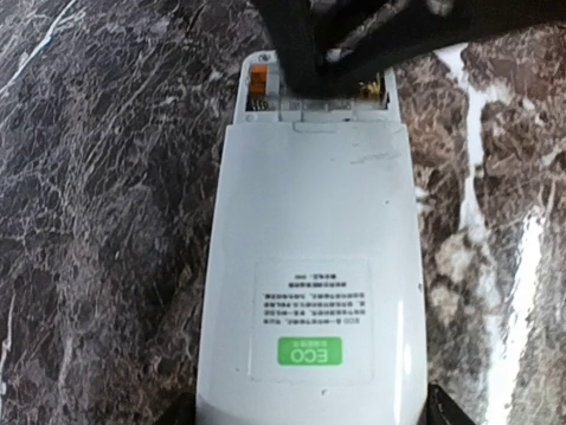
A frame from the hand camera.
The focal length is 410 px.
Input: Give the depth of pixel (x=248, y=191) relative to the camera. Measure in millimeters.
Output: It's 108mm away.
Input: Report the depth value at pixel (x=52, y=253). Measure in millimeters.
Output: 138mm, roughly.
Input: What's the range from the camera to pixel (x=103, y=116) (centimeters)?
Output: It's about 16.0cm away.
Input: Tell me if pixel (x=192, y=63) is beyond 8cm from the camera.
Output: yes
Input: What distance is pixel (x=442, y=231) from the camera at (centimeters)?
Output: About 11.6cm from the camera.
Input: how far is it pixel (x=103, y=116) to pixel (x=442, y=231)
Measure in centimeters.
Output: Approximately 14.0cm.
